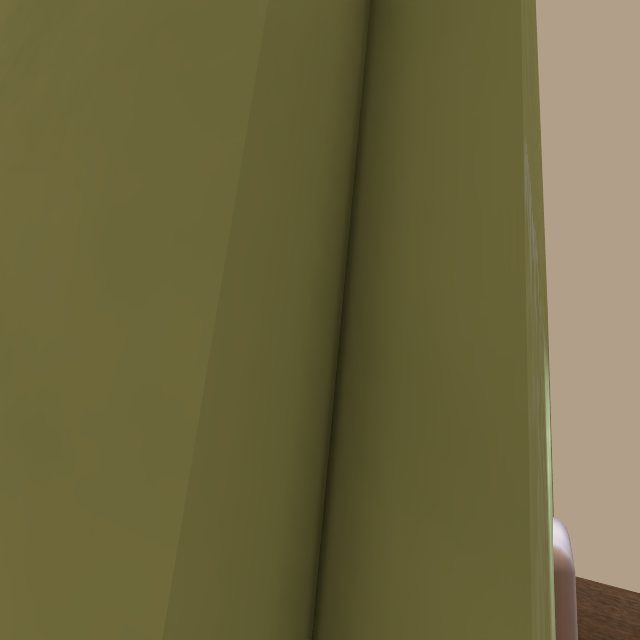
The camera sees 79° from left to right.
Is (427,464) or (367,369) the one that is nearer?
(427,464)

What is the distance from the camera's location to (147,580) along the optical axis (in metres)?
0.132

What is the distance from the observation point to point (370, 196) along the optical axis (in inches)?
9.67

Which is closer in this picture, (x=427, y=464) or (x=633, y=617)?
(x=427, y=464)

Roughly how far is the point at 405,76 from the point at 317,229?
0.132 m

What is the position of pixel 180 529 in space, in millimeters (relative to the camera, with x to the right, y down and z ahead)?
(-47, 71, 130)

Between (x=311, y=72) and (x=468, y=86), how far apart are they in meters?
0.095

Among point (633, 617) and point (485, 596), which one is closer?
point (485, 596)

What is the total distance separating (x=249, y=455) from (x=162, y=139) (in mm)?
163

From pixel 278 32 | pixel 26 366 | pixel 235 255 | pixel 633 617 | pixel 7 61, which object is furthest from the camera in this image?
pixel 633 617

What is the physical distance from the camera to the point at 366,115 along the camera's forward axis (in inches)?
10.38

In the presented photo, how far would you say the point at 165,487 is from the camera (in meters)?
0.138

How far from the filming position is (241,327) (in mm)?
159

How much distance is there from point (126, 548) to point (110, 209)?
0.165 m

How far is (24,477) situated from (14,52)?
1.416 feet

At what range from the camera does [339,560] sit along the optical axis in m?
0.200

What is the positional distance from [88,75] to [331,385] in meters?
0.275

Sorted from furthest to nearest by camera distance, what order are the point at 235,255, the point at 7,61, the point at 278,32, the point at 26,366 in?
the point at 7,61, the point at 26,366, the point at 278,32, the point at 235,255

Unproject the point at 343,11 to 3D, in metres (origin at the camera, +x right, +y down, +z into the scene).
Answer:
(0.015, -0.200, 0.249)

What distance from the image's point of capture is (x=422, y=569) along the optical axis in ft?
0.589

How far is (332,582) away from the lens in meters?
0.199

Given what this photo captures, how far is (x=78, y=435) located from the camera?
6.81 inches

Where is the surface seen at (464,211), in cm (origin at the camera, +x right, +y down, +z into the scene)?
(8.0, -6.0, 21.1)
